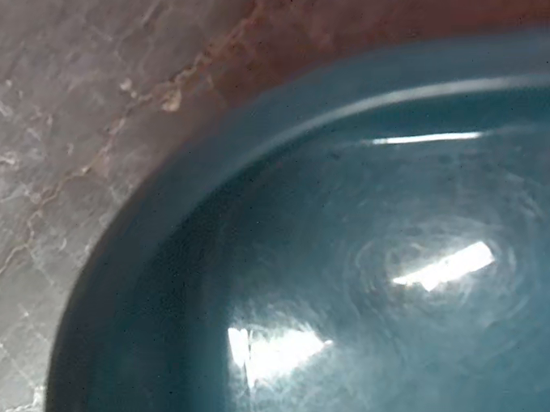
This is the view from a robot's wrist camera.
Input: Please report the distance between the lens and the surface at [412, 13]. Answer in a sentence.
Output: From the lens, the surface at [412, 13] is about 12.0 centimeters away.
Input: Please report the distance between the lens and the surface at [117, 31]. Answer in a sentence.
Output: From the lens, the surface at [117, 31] is about 11.9 centimeters away.
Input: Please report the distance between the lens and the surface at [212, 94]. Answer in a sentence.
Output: From the lens, the surface at [212, 94] is about 12.2 centimeters away.
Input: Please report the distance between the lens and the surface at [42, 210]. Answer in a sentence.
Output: From the lens, the surface at [42, 210] is about 12.7 centimeters away.
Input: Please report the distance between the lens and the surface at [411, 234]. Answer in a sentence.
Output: From the lens, the surface at [411, 234] is about 12.5 centimeters away.
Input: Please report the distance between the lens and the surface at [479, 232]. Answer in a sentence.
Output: From the lens, the surface at [479, 232] is about 12.6 centimeters away.
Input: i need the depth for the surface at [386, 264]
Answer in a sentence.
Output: By my estimate, the surface at [386, 264] is 12.6 centimeters from the camera.
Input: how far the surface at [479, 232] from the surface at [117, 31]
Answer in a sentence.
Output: The actual distance between the surface at [479, 232] and the surface at [117, 31] is close to 8.9 centimeters.
